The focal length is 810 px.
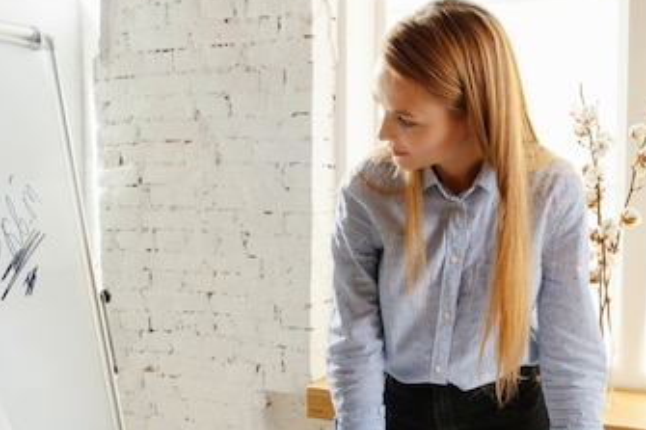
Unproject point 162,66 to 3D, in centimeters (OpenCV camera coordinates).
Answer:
(-50, -46, 258)

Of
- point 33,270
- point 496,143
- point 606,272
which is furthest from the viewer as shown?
point 606,272

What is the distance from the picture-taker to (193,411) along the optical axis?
2.61 metres

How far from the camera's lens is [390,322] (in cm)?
135

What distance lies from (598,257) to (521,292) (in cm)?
97

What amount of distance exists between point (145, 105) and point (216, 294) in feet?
2.11

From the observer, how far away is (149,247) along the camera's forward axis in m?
2.64

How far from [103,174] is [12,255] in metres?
1.31

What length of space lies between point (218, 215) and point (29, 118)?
1.01m

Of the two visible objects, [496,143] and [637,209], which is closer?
[496,143]

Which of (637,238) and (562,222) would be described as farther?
(637,238)

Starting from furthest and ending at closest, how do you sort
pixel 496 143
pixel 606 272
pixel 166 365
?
pixel 166 365
pixel 606 272
pixel 496 143

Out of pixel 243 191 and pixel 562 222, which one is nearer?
pixel 562 222

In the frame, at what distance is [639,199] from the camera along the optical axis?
7.41 feet

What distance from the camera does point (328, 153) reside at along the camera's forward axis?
246 cm

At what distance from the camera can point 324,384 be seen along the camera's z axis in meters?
2.39

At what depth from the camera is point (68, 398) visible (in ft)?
4.93

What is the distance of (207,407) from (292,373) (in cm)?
34

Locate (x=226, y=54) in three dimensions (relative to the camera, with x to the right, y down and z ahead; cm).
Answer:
(-29, -48, 247)

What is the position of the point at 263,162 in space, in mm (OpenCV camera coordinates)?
(-177, -153, 2438)

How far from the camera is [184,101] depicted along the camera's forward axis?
254 cm

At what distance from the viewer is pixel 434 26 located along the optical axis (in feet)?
3.91

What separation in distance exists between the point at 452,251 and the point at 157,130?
4.97 ft
